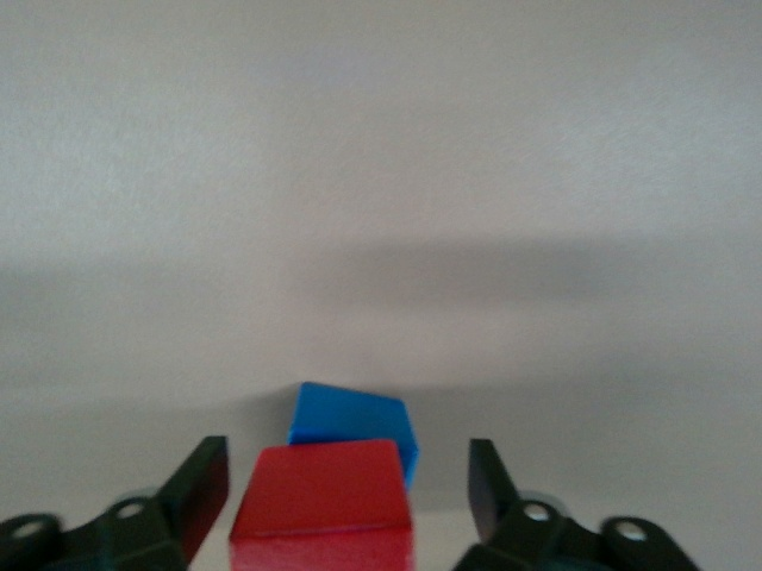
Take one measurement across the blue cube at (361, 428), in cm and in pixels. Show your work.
Real size ≈ 5.4 cm
Edge pixels: (296, 403), (418, 450)
Apparent size = sqrt((418 - 296)^2 + (450 - 403)^2) = 131 px
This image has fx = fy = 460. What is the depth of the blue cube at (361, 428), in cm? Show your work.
Depth = focal length * real size / apparent size = 460 * 5.4 / 131 = 19.0 cm
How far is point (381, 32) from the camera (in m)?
0.193
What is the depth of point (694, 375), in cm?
22.8
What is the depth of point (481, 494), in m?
0.131
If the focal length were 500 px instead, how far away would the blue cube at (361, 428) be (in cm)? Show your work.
Depth = focal length * real size / apparent size = 500 * 5.4 / 131 = 20.6 cm
